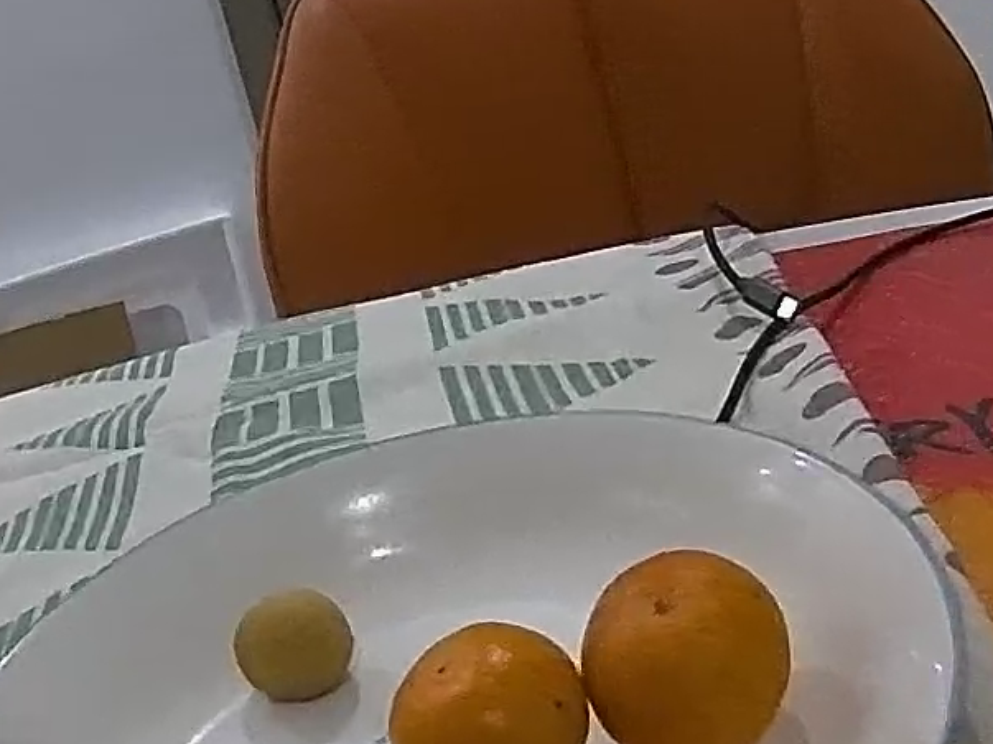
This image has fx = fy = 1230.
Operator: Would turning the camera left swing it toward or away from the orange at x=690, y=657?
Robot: away from
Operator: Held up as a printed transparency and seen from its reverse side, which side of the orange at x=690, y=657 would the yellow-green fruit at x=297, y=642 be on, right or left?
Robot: right
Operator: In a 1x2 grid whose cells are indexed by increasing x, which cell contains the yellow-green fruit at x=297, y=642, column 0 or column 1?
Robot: column 0
